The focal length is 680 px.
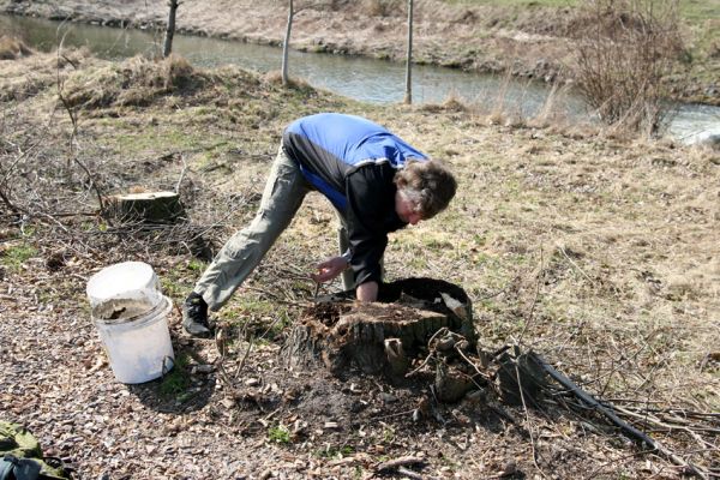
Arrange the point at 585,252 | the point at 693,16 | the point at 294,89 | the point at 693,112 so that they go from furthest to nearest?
1. the point at 693,16
2. the point at 693,112
3. the point at 294,89
4. the point at 585,252

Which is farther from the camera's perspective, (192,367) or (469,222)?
(469,222)

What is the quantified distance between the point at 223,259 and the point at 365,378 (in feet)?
3.40

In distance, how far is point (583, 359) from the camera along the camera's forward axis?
3.94 metres

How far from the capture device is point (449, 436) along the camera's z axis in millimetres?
2770

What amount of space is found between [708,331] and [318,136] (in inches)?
118

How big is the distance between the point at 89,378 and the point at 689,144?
29.5 ft

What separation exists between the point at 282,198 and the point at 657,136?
324 inches

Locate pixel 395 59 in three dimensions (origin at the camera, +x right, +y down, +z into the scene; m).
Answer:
(1.10, -5.64, 21.38)

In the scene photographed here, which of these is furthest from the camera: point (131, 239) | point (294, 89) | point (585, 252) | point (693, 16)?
point (693, 16)

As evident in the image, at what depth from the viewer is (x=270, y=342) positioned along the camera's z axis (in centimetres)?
348

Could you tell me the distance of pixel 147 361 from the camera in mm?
3082

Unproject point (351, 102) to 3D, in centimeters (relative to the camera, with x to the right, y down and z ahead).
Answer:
(-16, -239, 1194)

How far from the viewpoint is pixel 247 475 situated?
2.58 m

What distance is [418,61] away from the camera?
68.5 ft

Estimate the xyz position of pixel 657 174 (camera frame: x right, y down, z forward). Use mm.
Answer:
(3420, -753, 7887)

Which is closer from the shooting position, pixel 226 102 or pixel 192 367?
pixel 192 367

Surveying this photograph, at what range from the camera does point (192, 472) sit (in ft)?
8.54

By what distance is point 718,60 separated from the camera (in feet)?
59.8

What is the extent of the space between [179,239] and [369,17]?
73.6ft

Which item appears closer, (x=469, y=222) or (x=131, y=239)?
(x=131, y=239)

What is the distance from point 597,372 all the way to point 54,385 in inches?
104

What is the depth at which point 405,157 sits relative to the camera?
2.94 meters
